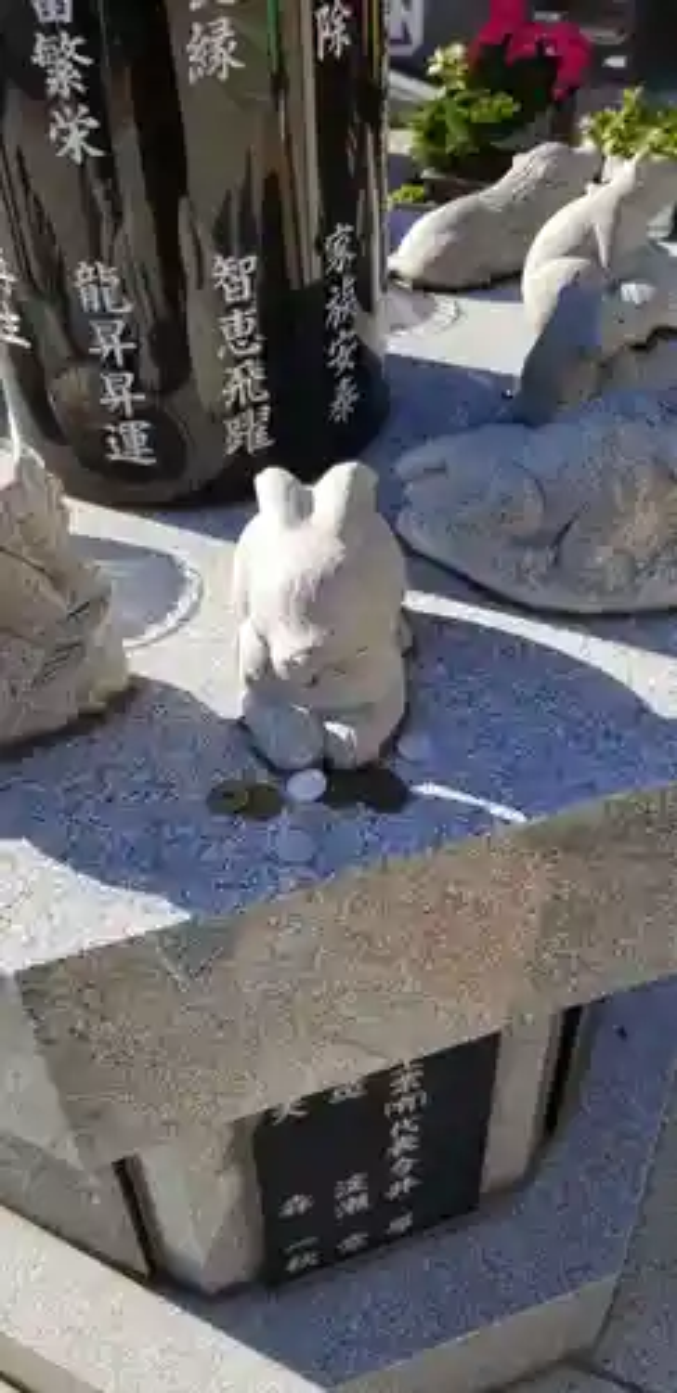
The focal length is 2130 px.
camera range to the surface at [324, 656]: 111.6 centimeters
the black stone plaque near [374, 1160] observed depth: 140.4 centimeters
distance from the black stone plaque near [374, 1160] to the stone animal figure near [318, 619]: 45.6 centimeters
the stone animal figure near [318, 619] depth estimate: 111.0 centimeters
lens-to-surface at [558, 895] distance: 117.2 centimeters
